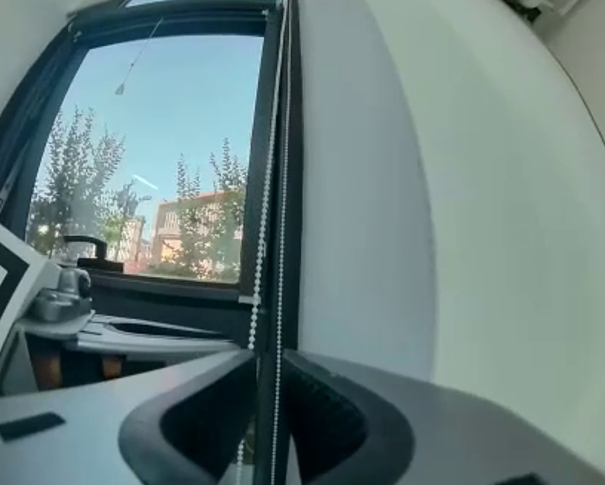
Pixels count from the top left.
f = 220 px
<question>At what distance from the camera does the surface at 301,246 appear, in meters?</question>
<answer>0.301</answer>
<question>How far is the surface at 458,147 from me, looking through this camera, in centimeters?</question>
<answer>8.5</answer>
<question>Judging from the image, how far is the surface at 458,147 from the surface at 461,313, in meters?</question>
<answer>0.068</answer>
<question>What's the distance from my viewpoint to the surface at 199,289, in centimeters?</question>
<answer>29.0</answer>
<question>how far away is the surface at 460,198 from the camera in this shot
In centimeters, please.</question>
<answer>8.1</answer>
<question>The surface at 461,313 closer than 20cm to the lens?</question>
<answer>yes</answer>
